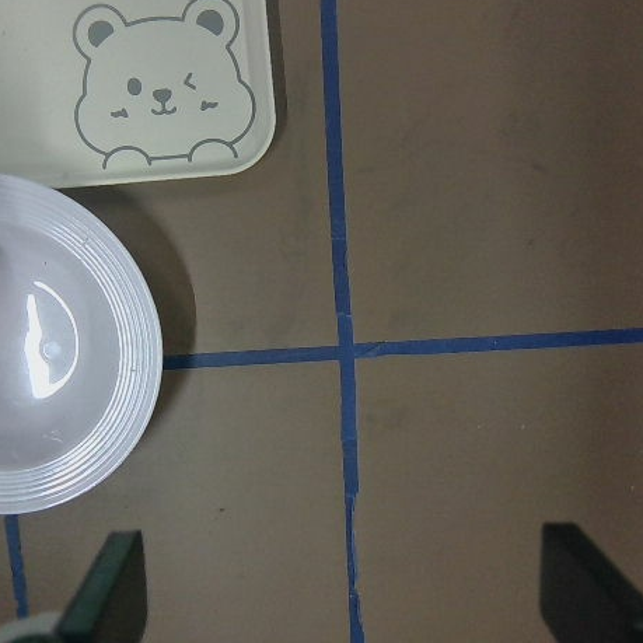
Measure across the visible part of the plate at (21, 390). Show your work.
Physical span ≈ 22.3 cm
Edge pixels: (0, 175), (0, 514)
Span in the image = 514 - 175 = 339 px
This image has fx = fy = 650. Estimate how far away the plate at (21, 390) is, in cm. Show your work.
Depth = focal length * physical span / span in the image = 650 * 22.3 / 339 = 42.8 cm
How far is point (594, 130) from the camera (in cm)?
41.0
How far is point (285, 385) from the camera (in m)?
0.446
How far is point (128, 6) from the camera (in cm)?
40.4
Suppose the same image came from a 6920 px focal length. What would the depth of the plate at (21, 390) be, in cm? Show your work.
Depth = focal length * physical span / span in the image = 6920 * 22.3 / 339 = 455.2 cm
